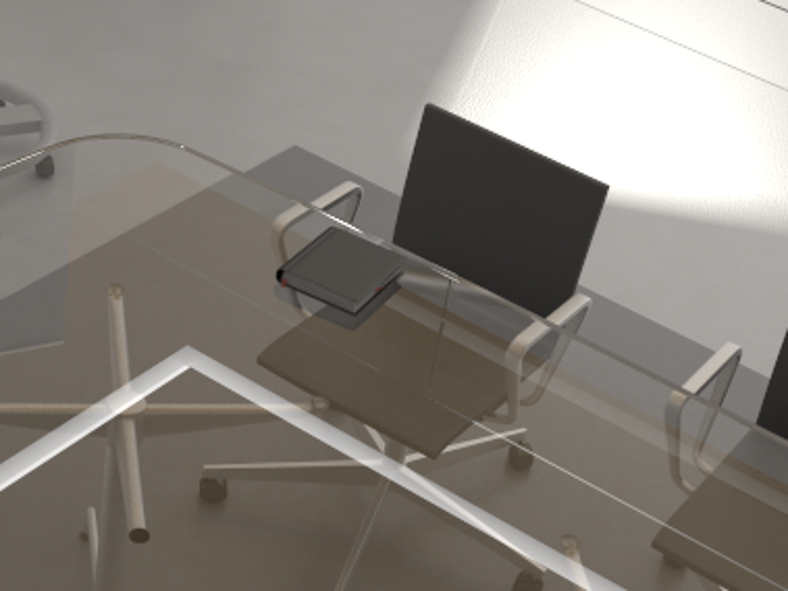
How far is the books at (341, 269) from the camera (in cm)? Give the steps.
Endpoints: (279, 279), (404, 260)
True size: about 22.2 cm
Apparent size = sqrt((404 - 279)^2 + (279 - 260)^2) = 126 px
Focal length: about 1840 px
Distance = focal length * true size / apparent size = 1840 * 22.2 / 126 = 324.2 cm
